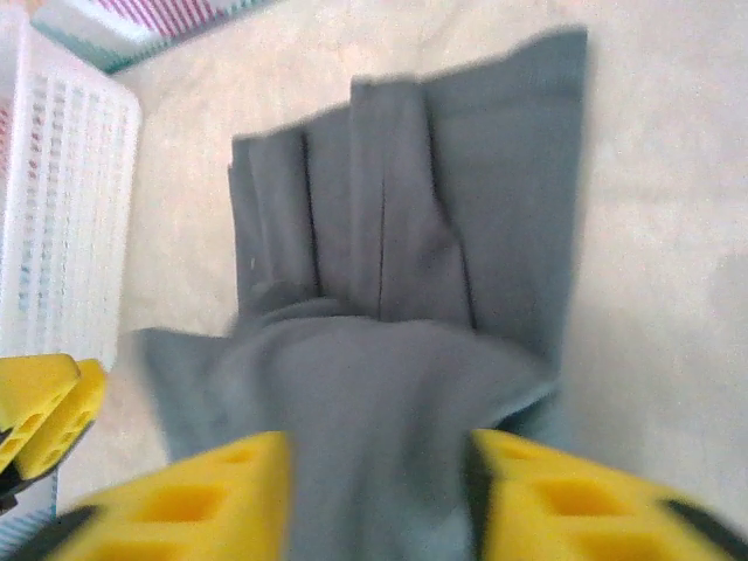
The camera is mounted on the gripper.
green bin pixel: Not in the image
TCP correction for the grey t-shirt located at (468, 199) (inches; count right and up as positive): 2, 0
